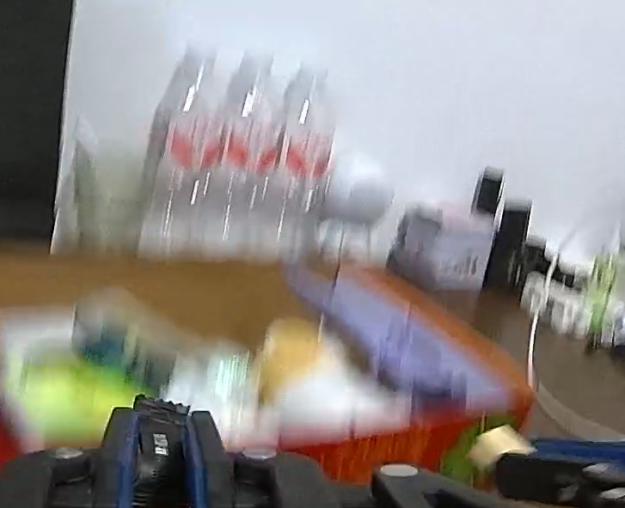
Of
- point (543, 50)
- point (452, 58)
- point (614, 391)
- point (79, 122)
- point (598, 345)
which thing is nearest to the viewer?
point (614, 391)

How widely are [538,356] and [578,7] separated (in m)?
0.554

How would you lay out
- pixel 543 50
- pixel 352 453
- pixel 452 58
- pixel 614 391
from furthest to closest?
pixel 543 50
pixel 452 58
pixel 614 391
pixel 352 453

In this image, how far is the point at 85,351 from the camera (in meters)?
0.306

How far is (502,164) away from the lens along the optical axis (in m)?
0.890

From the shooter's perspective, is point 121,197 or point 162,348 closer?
point 162,348

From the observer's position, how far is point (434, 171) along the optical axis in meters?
0.841

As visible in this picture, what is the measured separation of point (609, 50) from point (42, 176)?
0.862 metres

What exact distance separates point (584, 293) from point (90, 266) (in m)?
0.628

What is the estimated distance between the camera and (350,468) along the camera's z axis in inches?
11.65

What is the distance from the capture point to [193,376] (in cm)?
32.4

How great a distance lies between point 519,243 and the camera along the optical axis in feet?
2.652

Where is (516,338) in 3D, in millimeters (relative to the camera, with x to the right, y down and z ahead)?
(222, 87, 664)

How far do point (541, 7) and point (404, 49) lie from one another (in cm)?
25.2

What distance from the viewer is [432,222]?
789 millimetres

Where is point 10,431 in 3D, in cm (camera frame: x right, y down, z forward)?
(-13.0, 8.0, 25.3)

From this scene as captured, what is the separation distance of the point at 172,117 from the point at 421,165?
0.349 metres

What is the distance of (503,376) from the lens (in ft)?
1.258

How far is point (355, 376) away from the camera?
1.207 ft

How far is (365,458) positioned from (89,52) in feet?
1.645

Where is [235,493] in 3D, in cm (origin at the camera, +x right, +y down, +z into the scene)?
(-1.1, 3.8, 9.7)

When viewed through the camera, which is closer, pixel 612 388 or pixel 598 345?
pixel 612 388

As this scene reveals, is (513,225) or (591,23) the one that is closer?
(513,225)
